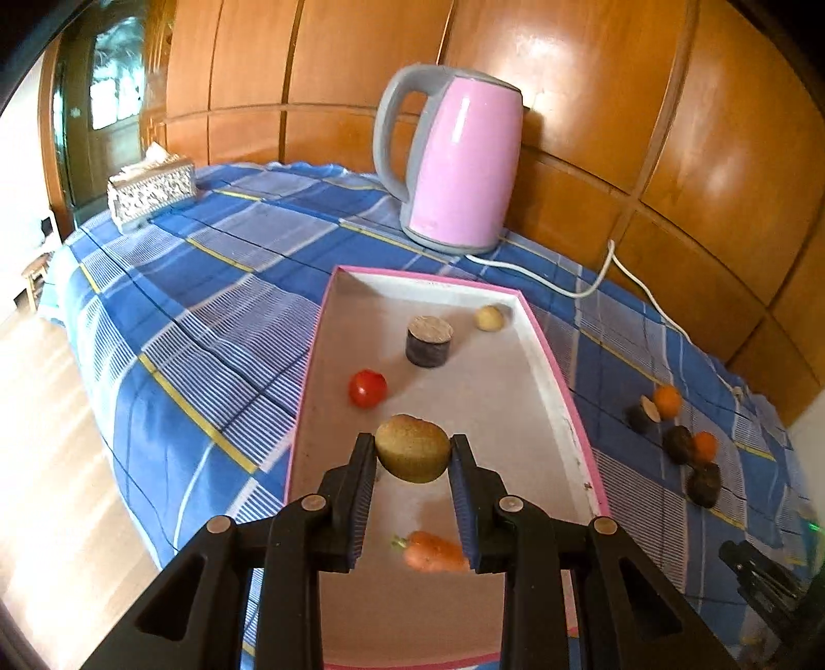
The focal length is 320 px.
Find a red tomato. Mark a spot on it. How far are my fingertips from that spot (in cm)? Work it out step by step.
Where the fingertips would meet: pixel (409, 441), depth ≈ 13.1 cm
Red tomato: pixel (367, 387), depth ≈ 19.9 cm
Forward = object depth − fingertip depth = 19.9 − 13.1 = 6.8 cm
Right of the fingertips ≈ -2.6 cm
Down from the fingertips ≈ -1.7 cm
Distance = √(forward² + right² + down²) = √(6.8² + (-2.6)² + (-1.7)²) = 7.5 cm
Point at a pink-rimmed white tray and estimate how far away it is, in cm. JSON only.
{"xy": [499, 389], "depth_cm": 24.3}
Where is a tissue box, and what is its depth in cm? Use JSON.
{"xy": [176, 187], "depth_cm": 37.3}
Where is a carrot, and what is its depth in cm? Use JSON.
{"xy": [428, 552], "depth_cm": 13.4}
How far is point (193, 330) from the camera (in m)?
0.230
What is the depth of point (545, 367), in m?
0.244
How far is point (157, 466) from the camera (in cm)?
16.7
